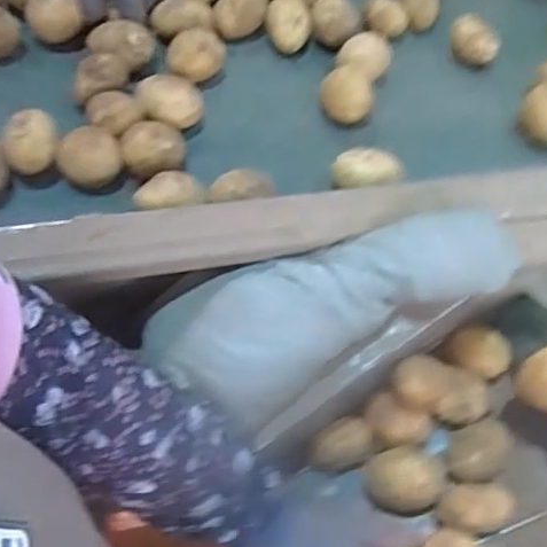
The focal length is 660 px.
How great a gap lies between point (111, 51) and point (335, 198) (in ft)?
0.898

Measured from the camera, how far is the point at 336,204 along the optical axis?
0.534m

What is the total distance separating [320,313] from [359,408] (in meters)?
0.133

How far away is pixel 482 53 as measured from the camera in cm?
72.8

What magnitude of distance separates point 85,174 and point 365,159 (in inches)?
9.71

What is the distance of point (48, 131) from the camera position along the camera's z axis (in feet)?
1.825

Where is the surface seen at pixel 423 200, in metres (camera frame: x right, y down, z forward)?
(0.125, -0.061, 0.547)

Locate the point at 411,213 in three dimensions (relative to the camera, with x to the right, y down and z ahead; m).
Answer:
(0.113, -0.049, 0.539)

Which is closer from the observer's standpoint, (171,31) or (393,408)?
(393,408)

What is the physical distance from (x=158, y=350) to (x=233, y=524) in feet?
0.461

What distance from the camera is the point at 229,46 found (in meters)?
0.712

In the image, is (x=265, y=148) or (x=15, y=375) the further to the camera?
(x=265, y=148)

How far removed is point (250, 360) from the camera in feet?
1.613

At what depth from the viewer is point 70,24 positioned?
0.667 metres

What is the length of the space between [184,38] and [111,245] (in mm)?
273

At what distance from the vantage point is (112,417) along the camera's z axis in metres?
0.382

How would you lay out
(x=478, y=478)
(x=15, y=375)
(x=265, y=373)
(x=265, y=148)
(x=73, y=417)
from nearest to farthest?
(x=15, y=375) < (x=73, y=417) < (x=265, y=373) < (x=478, y=478) < (x=265, y=148)

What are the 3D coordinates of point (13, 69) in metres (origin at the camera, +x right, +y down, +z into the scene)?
(-0.261, -0.205, 0.658)

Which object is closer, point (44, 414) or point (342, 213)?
point (44, 414)

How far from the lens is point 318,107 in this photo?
2.177ft

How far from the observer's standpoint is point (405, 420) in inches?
22.55

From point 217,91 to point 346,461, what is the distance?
0.382m

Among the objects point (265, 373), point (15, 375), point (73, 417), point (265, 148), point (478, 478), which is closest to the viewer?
point (15, 375)
